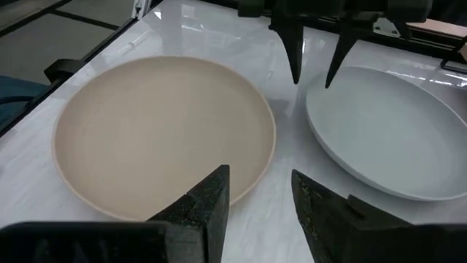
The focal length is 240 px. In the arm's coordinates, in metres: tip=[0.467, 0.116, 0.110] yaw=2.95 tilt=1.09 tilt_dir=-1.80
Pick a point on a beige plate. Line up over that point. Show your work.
Beige plate: pixel (161, 132)
Going straight down, the gripper lands at: (237, 243)
Offset right in the picture ≈ -0.078 m
Offset up in the picture ≈ 0.102 m
Picture right, in the arm's axes = (cos(yaw), sin(yaw)) = (cos(2.95), sin(2.95)) = (-0.982, 0.190)
Picture up, in the arm's axes = (-sin(yaw), cos(yaw)) = (-0.190, -0.982)
Move = offset right × picture right + offset up × picture up = -0.078 × (-0.982, 0.190) + 0.102 × (-0.190, -0.982) = (0.057, -0.115) m
Goal = tip + move = (0.467, 0.116) + (0.057, -0.115) = (0.524, 0.001) m
Length of the move = √(0.057² + (-0.115)²) = 0.128 m
Lined up already (within 0.02 m)? 0.128 ≥ 0.02, so no
